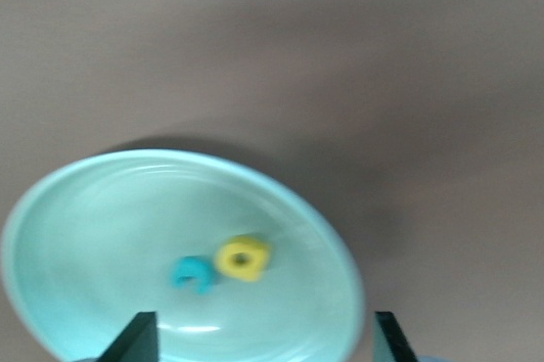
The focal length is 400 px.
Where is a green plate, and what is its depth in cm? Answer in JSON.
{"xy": [84, 220], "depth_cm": 22.1}
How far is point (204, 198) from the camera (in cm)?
21.0
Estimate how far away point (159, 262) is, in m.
0.236
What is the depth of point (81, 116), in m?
0.200
